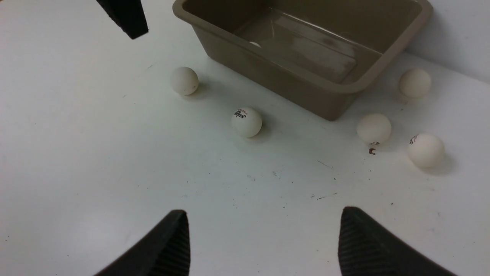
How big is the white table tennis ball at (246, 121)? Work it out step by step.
Physical size ≈ 3.9 cm
Edges: (236, 111), (257, 132)
Apparent size = √((257 - 236)² + (132 - 111)²) = 30 px
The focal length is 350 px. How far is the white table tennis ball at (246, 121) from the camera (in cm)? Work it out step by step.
Distance from the camera = focal length · physical size / apparent size = 350 · 3.9 / 30 = 45.5 cm
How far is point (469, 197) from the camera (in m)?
0.396
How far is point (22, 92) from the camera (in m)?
0.533
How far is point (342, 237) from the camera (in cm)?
11.3
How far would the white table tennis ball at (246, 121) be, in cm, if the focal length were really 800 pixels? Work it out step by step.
Distance from the camera = focal length · physical size / apparent size = 800 · 3.9 / 30 = 104.0 cm
